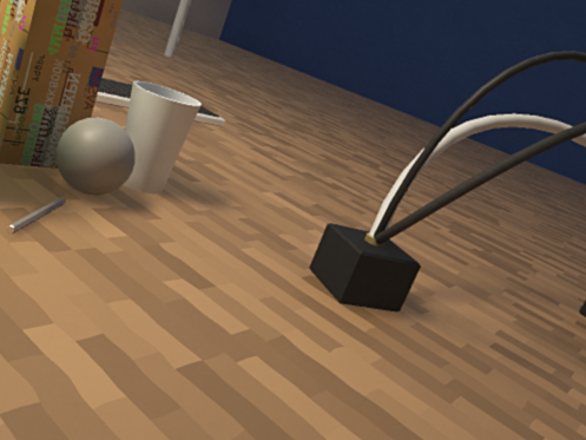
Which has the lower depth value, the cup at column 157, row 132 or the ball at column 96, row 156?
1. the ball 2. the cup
1.
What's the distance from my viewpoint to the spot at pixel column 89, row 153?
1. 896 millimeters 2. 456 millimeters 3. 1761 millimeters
2.
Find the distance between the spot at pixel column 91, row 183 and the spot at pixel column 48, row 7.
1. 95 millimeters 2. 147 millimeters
2.
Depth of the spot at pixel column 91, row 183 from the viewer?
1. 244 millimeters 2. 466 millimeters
2.
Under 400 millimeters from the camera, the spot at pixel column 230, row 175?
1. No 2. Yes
1.
